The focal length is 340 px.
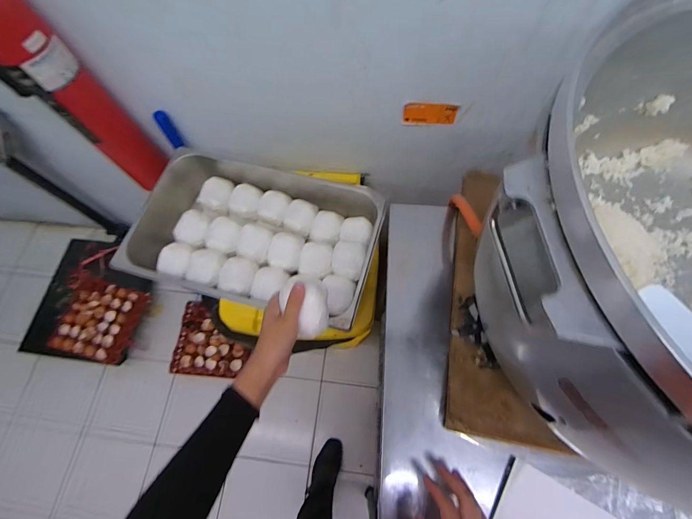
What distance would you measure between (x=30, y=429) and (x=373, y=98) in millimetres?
1837

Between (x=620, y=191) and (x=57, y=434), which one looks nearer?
(x=620, y=191)

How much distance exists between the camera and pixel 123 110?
84.8 cm

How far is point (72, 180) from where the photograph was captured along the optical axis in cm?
135.0

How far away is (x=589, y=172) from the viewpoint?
17.98 inches

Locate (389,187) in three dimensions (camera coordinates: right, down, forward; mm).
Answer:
(134, -220, 1044)

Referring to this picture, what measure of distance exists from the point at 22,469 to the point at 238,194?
1.48 metres

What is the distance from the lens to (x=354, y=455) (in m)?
1.25

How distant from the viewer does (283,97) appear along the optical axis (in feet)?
2.71

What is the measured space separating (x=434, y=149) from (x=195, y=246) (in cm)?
66.8

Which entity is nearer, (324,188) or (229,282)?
(229,282)

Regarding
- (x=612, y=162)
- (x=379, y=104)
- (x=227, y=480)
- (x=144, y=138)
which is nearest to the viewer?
(x=612, y=162)

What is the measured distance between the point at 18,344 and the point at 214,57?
1657 millimetres

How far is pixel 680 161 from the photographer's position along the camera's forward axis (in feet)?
1.50

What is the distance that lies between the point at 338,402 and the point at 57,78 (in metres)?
1.25

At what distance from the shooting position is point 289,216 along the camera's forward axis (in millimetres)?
832

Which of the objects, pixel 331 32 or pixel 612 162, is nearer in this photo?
pixel 612 162

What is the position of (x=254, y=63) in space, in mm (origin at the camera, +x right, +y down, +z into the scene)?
(-202, -432, 750)

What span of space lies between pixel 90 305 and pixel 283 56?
1275mm

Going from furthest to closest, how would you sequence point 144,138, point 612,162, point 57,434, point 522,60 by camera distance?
point 57,434, point 144,138, point 522,60, point 612,162

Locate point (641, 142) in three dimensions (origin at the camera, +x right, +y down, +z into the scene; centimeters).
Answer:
(39.8, -15.7, 45.5)

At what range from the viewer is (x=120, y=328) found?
135.9 cm

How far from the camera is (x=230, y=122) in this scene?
2.822 feet
